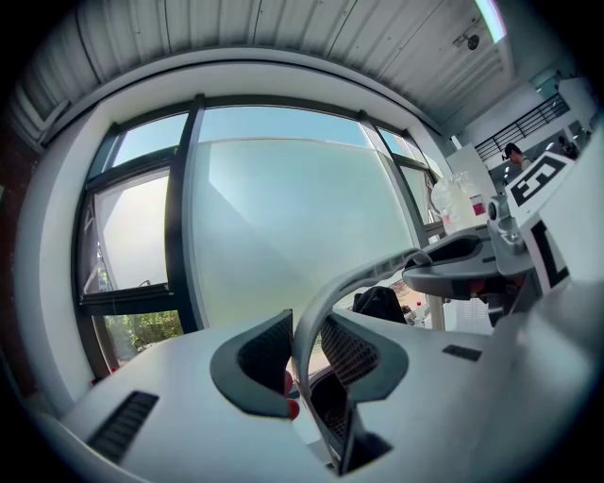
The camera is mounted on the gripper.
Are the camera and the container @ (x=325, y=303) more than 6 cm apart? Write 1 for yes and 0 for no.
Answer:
1
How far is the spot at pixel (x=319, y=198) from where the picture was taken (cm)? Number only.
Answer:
88.8
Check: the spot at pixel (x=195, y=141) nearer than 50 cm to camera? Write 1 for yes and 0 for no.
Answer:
0
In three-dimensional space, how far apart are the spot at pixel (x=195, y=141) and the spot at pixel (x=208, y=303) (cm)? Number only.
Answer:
100.0
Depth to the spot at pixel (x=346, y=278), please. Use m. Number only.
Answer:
0.101
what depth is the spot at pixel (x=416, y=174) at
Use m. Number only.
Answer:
1.404
